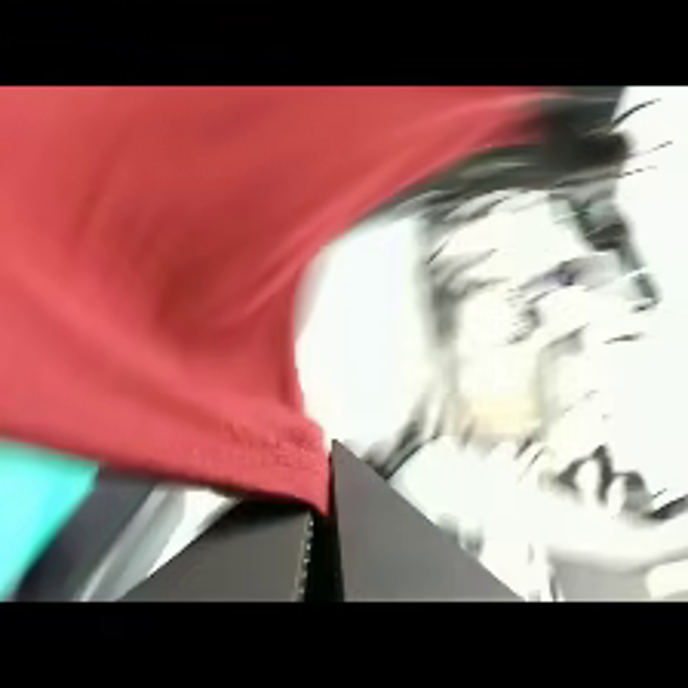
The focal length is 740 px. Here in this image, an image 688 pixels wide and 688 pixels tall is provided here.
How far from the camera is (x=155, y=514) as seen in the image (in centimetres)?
57.6

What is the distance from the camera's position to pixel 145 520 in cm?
56.6

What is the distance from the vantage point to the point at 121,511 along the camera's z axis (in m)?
0.544

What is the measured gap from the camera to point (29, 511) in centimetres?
46.1

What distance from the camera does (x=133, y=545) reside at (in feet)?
1.788

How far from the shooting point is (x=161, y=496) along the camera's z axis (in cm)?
58.9
